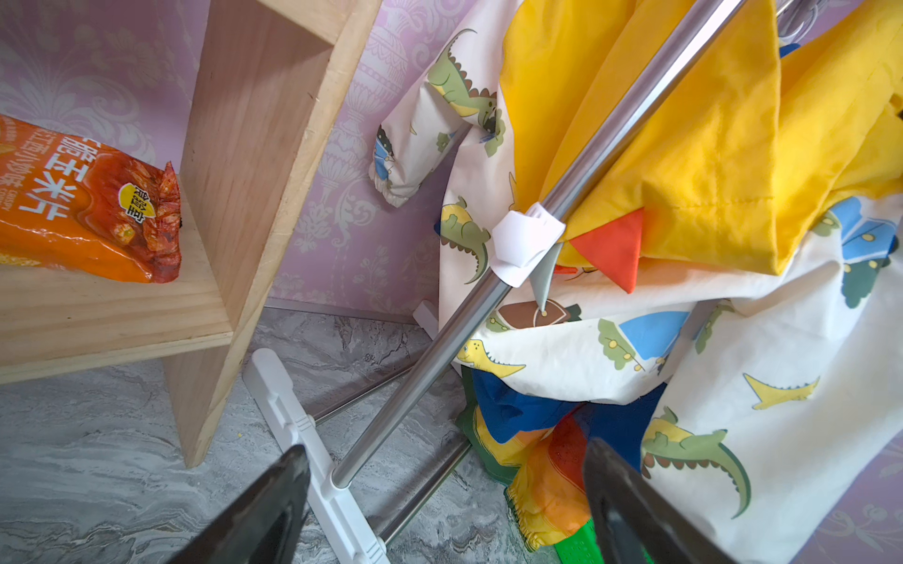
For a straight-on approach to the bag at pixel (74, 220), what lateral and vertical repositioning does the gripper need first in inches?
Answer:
8.8 inches left / 1.2 inches up
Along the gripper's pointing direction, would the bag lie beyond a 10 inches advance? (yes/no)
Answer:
no
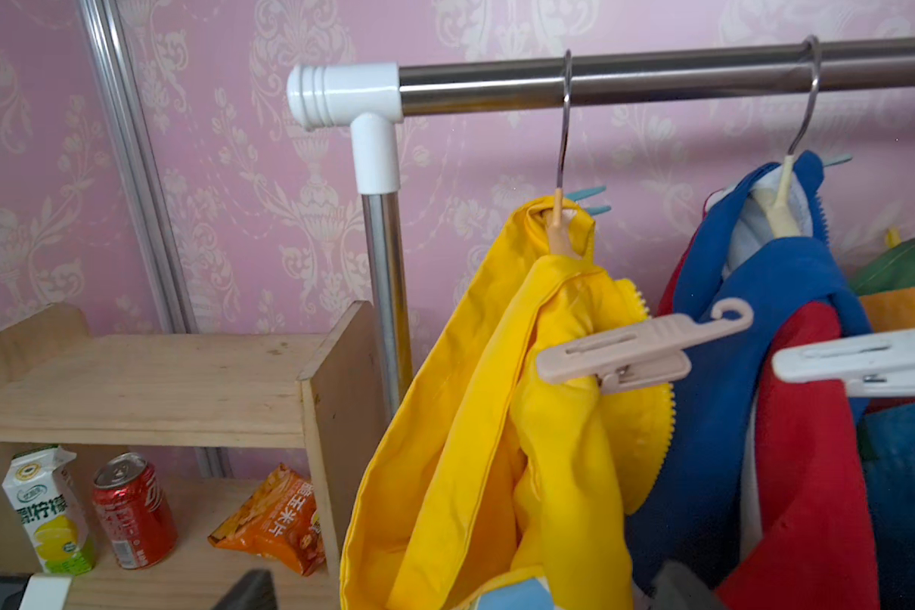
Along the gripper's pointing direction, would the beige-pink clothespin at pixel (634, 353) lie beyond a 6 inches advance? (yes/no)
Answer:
no
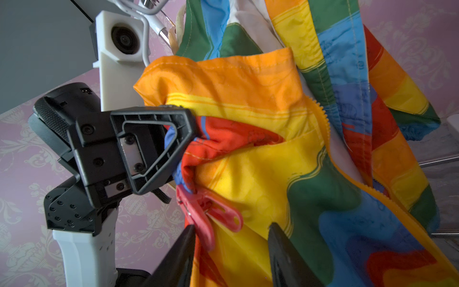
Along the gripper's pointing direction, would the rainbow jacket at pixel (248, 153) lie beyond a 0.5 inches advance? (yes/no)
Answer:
yes
